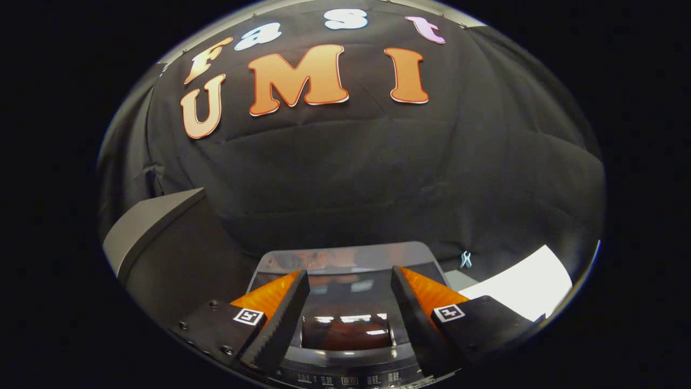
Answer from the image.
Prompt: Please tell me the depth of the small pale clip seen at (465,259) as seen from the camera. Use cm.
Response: 100.4 centimetres

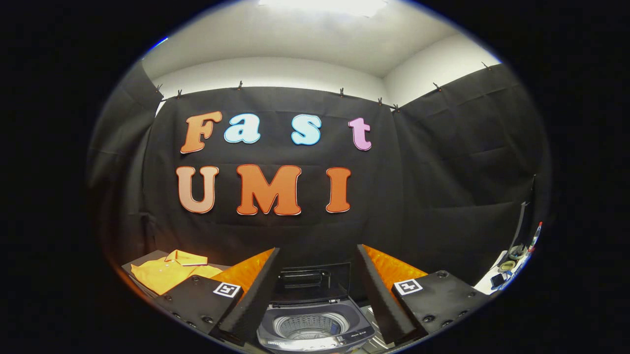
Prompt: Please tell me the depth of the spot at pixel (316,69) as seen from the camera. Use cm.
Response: 151.0 centimetres

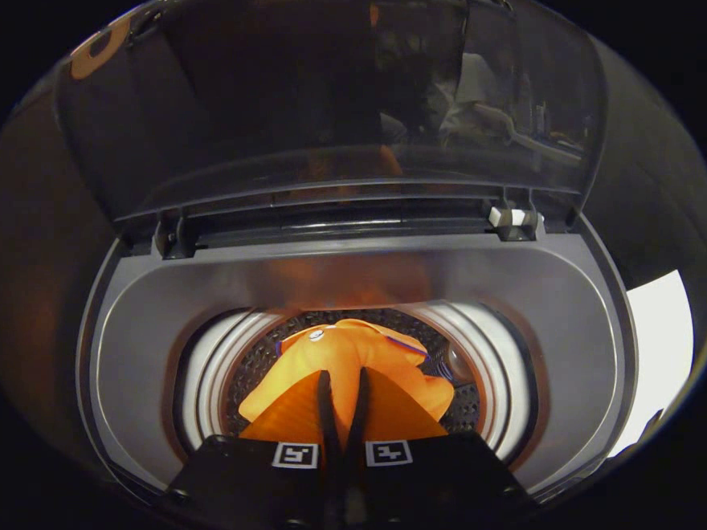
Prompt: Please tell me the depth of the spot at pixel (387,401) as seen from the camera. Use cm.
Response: 10.2 centimetres

